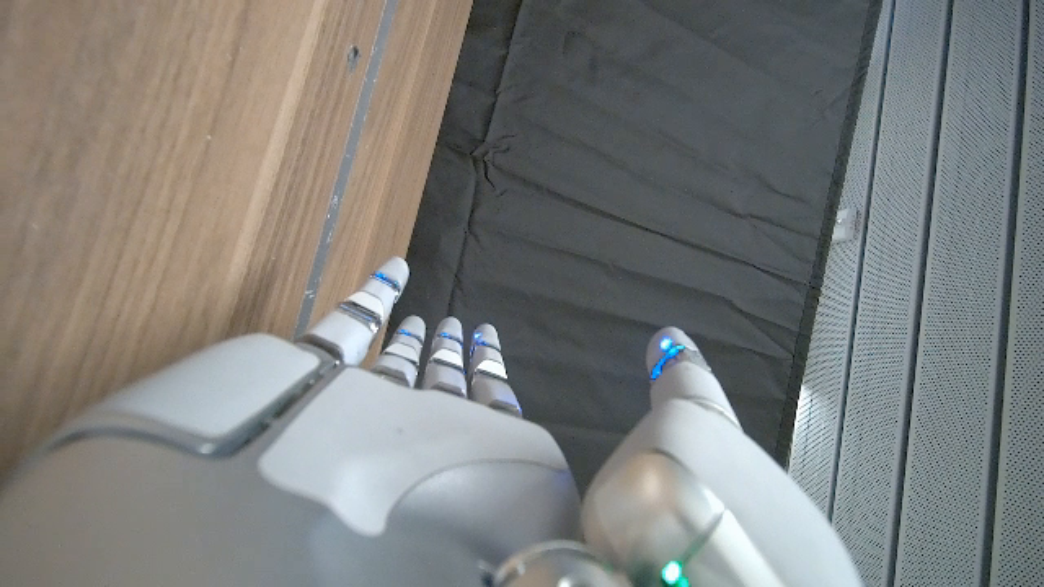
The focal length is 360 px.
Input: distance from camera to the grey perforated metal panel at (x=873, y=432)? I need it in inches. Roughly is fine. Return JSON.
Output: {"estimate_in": 46}
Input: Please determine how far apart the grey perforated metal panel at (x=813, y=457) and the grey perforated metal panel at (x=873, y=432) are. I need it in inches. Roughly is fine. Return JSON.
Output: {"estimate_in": 9}
